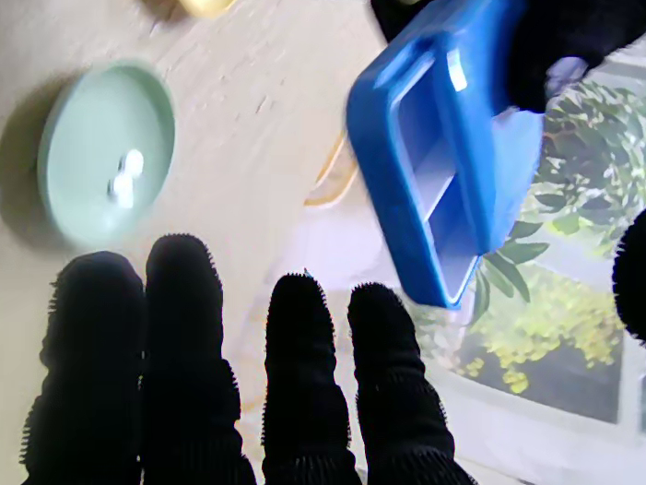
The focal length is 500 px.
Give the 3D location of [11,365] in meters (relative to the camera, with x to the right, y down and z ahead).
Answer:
(-0.160, 0.064, 0.264)

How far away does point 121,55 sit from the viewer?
26.7cm

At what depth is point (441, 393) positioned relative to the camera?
55.8 centimetres

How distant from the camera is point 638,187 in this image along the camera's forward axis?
2.162 feet

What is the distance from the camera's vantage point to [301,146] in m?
0.575

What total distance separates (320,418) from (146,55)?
0.252 meters

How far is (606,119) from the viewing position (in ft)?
2.355

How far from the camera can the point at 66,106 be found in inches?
8.59

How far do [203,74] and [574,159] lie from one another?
55.5 centimetres

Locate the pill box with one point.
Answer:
(445,139)

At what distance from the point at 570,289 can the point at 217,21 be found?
503 millimetres

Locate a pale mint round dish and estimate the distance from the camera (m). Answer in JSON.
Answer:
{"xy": [103, 153], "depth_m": 0.273}

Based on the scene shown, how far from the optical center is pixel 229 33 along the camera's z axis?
0.358 metres

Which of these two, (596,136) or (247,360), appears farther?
(596,136)

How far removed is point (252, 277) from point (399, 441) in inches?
18.62

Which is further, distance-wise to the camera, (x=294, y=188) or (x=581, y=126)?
(x=581, y=126)

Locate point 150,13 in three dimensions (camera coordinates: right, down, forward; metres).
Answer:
(-0.094, -0.125, 0.278)

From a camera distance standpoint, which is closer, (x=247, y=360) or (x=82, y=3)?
(x=82, y=3)

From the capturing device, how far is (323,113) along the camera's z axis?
61.0cm
